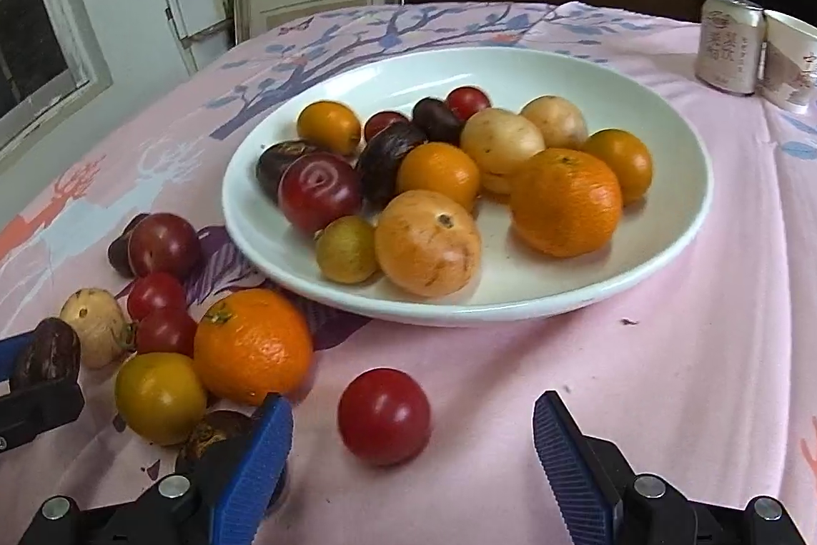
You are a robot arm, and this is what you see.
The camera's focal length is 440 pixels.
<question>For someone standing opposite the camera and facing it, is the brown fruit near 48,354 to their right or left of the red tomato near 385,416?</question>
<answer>right</answer>
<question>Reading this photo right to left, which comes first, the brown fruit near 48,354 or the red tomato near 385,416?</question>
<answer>the red tomato</answer>
